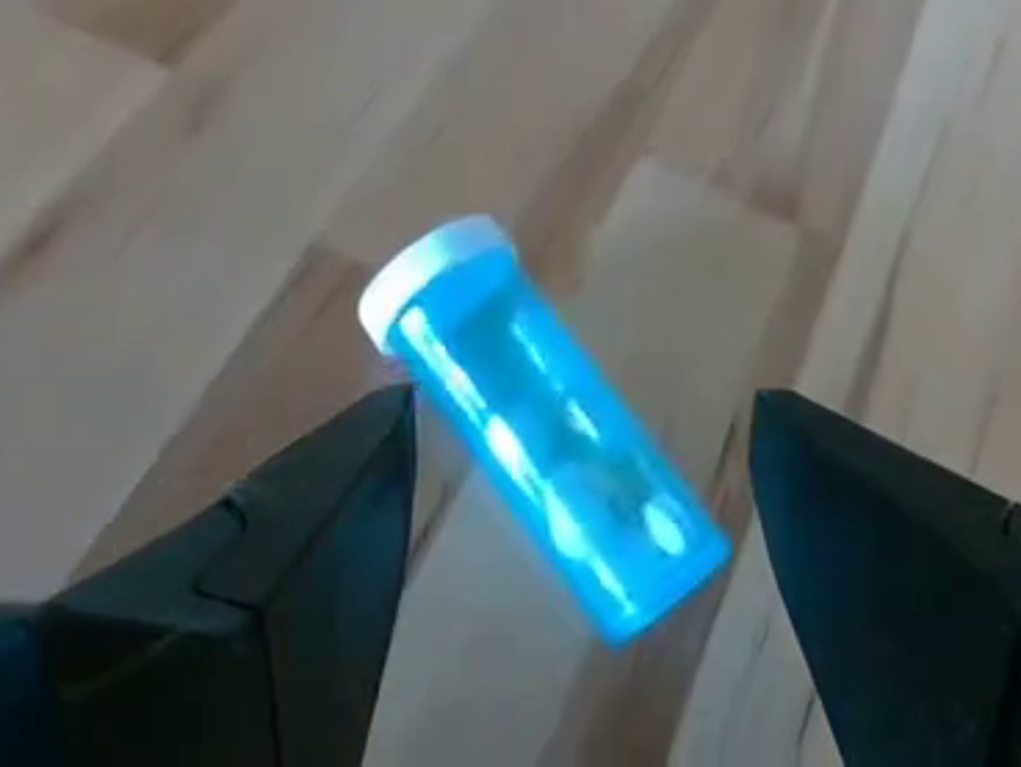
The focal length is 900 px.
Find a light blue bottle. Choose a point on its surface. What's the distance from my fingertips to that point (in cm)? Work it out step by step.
Where the fingertips would meet: pixel (601, 432), depth ≈ 11.0 cm
Light blue bottle: pixel (540, 436), depth ≈ 13.2 cm
Forward = object depth - fingertip depth = 13.2 - 11.0 = 2.2 cm
Right of the fingertips ≈ -0.7 cm
Down from the fingertips ≈ 0.4 cm
Distance = sqrt(forward^2 + right^2 + down^2) = sqrt(2.2^2 + (-0.7)^2 + 0.4^2) = 2.3 cm
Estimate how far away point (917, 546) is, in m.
0.071
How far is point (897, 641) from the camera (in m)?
0.075
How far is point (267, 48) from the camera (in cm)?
18.2
